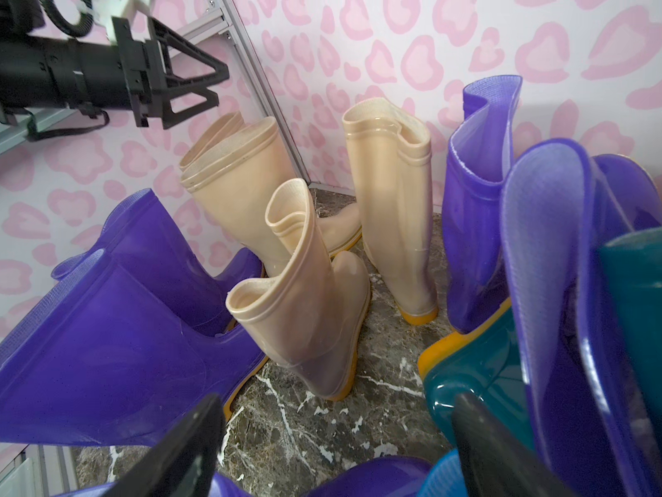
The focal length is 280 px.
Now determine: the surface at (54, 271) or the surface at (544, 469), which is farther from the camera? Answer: surface at (54, 271)
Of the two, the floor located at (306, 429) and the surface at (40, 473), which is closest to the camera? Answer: floor located at (306, 429)
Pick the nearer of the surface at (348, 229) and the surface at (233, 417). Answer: surface at (233, 417)
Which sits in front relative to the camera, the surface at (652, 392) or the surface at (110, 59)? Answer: surface at (652, 392)
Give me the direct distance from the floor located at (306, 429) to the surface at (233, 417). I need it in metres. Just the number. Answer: 0.126
